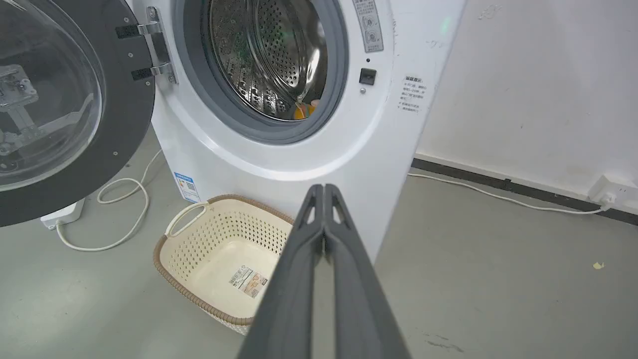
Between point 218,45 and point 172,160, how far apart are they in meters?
0.330

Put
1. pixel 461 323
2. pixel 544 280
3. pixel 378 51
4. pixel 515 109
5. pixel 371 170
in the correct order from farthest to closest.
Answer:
1. pixel 515 109
2. pixel 544 280
3. pixel 461 323
4. pixel 371 170
5. pixel 378 51

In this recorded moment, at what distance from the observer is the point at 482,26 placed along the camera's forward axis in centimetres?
66.7

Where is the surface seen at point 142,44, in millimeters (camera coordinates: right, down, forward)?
(-323, -247, 435)

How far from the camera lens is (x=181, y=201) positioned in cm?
80.8

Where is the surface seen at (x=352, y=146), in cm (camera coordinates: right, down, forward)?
(6.2, -5.6, 43.5)

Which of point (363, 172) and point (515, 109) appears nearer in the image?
point (363, 172)

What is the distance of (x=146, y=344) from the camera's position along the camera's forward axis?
489 millimetres

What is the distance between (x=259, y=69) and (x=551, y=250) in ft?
3.527

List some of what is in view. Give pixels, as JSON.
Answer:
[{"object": "white power strip", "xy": [62, 214]}]

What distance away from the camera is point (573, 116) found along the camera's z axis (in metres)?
0.691

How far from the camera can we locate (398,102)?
34.4cm

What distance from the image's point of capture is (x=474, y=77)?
29.16 inches

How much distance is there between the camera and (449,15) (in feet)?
0.879

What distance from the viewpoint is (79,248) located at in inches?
25.53

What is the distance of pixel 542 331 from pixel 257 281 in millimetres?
681

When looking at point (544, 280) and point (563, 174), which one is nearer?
point (544, 280)

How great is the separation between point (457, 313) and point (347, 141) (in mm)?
496
